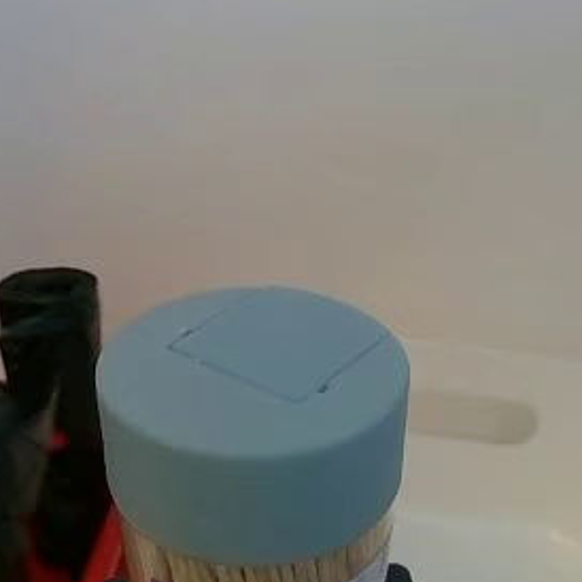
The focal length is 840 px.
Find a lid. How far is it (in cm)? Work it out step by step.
Pixel: (251, 404)
Opposite edges: (104, 433), (404, 419)
Span in pixels = √((404 - 104)² + (433 - 419)²) = 300 px
Real span ≈ 4.2 cm
Distance = focal length × real span / span in pixels = 840 × 4.2 / 300 = 11.8 cm
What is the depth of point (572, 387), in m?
0.456
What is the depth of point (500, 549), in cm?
48.0
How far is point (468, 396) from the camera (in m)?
0.468
